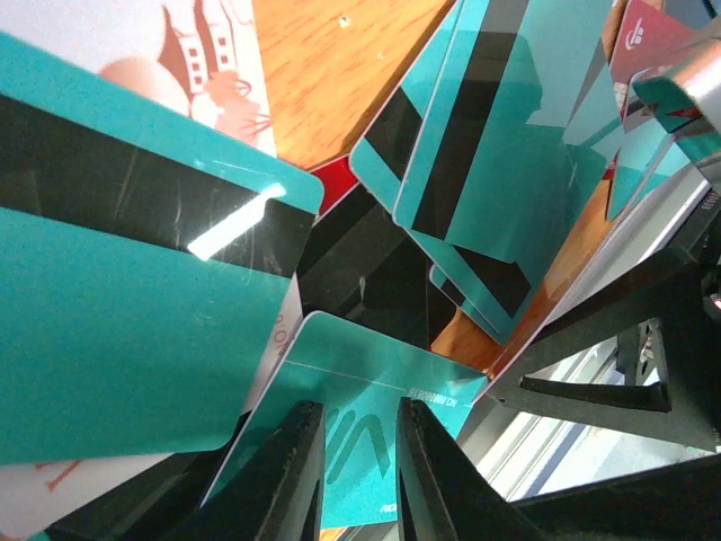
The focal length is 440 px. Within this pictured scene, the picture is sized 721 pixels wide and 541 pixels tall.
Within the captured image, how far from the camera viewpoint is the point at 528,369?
0.504 ft

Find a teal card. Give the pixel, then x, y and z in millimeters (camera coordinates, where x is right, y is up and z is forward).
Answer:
[372,416], at (4, -38, 112)

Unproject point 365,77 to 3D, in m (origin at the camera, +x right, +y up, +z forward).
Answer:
(0.002, 0.034, 0.080)

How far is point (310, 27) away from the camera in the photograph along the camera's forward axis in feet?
0.231

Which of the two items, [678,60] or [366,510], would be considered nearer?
[678,60]

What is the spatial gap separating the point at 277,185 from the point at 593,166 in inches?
4.63

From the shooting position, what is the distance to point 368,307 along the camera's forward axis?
3.86 inches

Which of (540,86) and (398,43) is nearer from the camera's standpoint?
(398,43)

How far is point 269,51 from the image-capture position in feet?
0.222

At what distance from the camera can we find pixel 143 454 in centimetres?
7.4

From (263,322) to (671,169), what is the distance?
200 mm

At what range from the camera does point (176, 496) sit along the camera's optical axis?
8.1 cm

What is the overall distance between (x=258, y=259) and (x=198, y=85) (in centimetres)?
2.9

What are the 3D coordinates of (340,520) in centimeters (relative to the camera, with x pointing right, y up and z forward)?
(-0.4, -6.9, 11.9)

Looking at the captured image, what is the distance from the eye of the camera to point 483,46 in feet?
0.307

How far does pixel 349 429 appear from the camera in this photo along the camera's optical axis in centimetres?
10.8

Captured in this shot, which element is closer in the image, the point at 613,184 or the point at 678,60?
the point at 678,60

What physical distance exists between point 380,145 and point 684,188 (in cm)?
21.8
